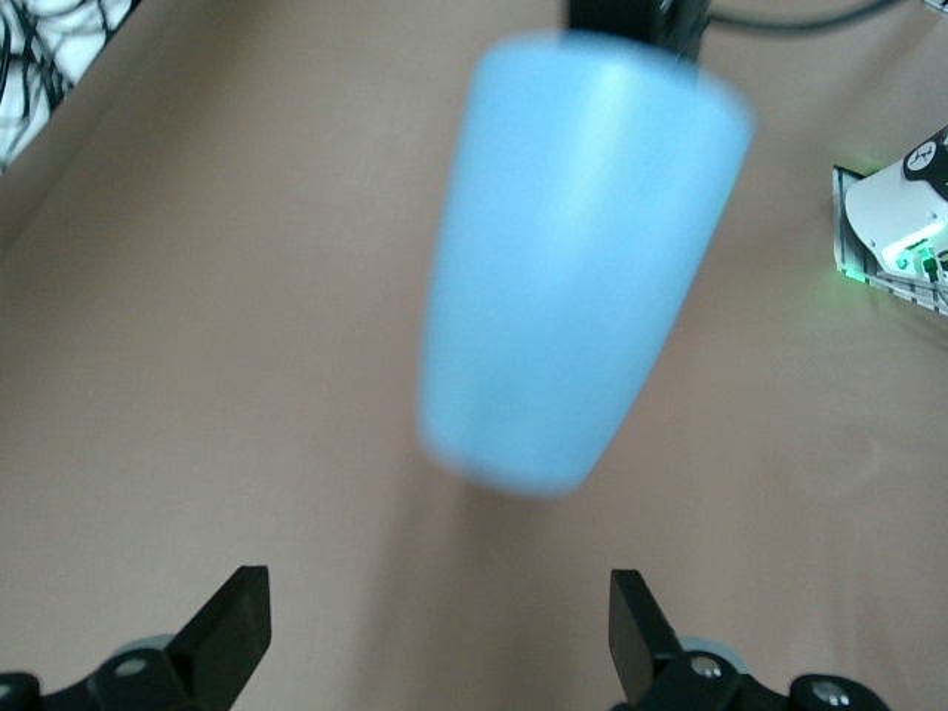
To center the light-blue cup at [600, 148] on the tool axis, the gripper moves 0.053 m to the right and 0.133 m up.
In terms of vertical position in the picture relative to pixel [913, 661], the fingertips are further up.
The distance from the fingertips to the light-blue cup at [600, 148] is 0.150 m.
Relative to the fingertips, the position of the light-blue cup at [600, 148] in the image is higher.
